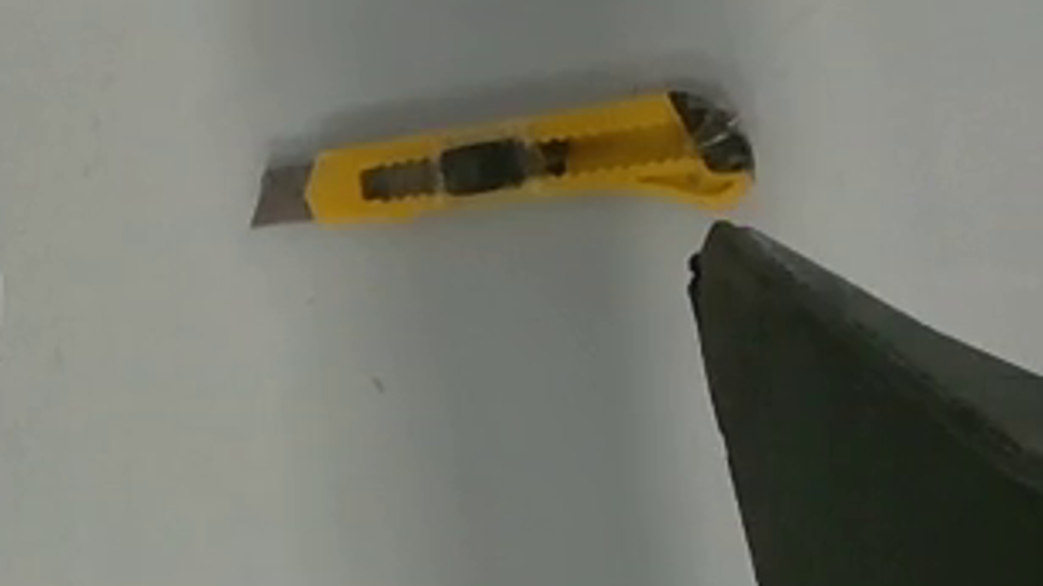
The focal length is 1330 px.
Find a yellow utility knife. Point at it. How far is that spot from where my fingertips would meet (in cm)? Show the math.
Where the fingertips would meet: pixel (343, 254), depth ~ 14.9 cm
Yellow utility knife: pixel (665, 143), depth ~ 35.9 cm
Forward = object depth - fingertip depth = 35.9 - 14.9 = 21.0 cm
Right of the fingertips ~ 8.5 cm
Down from the fingertips ~ -0.6 cm
Distance = sqrt(forward**2 + right**2 + down**2) = sqrt(21.0**2 + 8.5**2 + (-0.6)**2) = 22.7 cm
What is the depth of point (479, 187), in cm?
37.6
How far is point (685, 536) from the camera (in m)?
0.37
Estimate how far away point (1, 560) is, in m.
0.45
